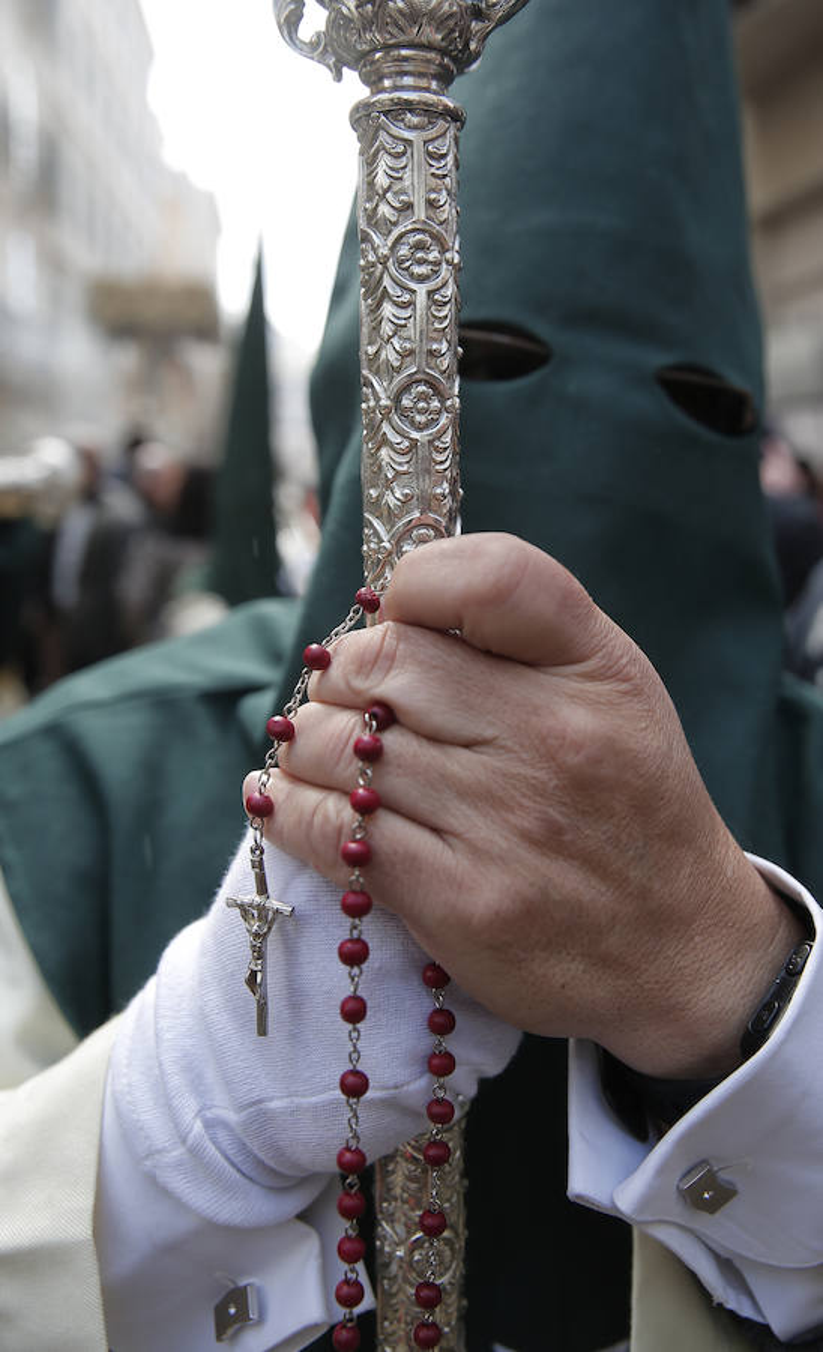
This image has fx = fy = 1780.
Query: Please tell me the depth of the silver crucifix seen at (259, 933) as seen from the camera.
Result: 41.5 centimeters
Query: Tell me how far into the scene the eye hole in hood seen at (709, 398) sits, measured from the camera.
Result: 61.9 centimeters
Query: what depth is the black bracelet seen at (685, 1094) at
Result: 43.6 centimeters
